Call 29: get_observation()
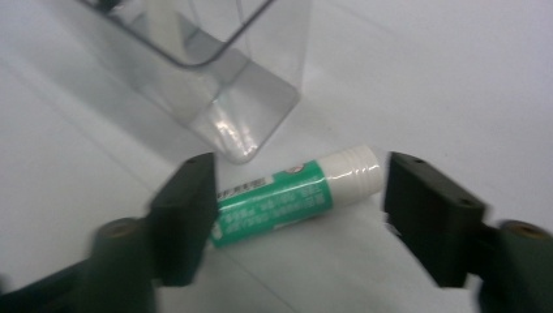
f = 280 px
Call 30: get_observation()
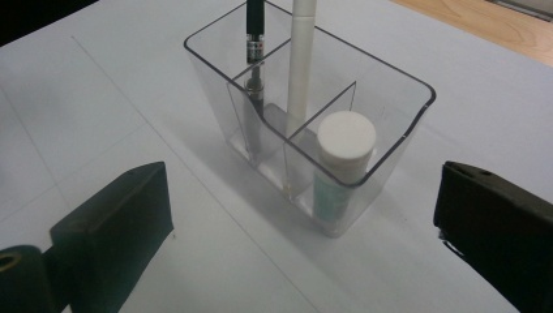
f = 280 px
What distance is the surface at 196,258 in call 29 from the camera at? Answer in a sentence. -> The surface at 196,258 in call 29 has a depth from the camera of 7.6 centimeters.
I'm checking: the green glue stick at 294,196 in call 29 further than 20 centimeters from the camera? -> No
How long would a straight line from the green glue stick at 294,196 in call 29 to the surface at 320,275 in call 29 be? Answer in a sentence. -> The distance of the green glue stick at 294,196 in call 29 from the surface at 320,275 in call 29 is about 4.2 centimeters.
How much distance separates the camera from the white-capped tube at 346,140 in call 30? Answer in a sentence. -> The camera is separated from the white-capped tube at 346,140 in call 30 by 12.2 centimeters.
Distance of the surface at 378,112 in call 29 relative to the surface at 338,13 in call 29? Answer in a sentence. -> The segment joining the surface at 338,13 in call 29 and the surface at 378,112 in call 29 has a length of 7.7 centimeters.
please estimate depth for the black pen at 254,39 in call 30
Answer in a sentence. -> Relative to the camera, the black pen at 254,39 in call 30 sits at a depth of 18.3 centimeters.
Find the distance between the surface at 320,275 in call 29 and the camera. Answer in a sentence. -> The camera sees the surface at 320,275 in call 29 at a depth of 13.6 centimeters.
